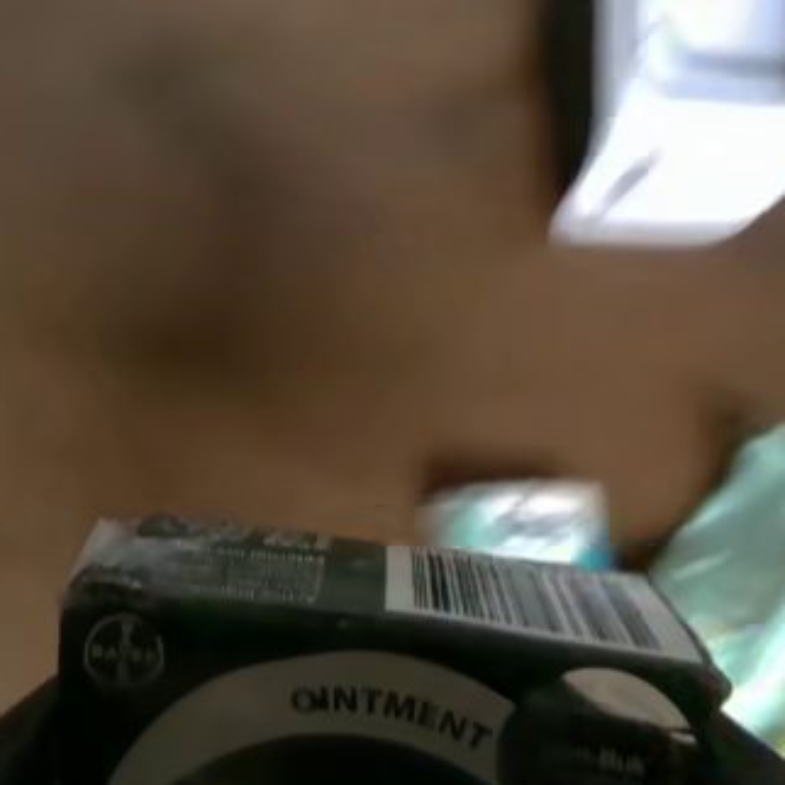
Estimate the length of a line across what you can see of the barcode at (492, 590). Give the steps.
True size ≈ 2.9 cm
Edge pixels: (388, 575), (679, 619)
Apparent size = sqrt((679 - 388)^2 + (619 - 575)^2) = 294 px
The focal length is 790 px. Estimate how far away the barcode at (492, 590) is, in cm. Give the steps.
Depth = focal length * true size / apparent size = 790 * 2.9 / 294 = 7.8 cm
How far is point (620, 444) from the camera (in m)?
0.29
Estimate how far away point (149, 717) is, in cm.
7.2
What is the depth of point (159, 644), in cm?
7.1
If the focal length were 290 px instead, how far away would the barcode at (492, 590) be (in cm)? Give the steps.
Depth = focal length * true size / apparent size = 290 * 2.9 / 294 = 2.9 cm
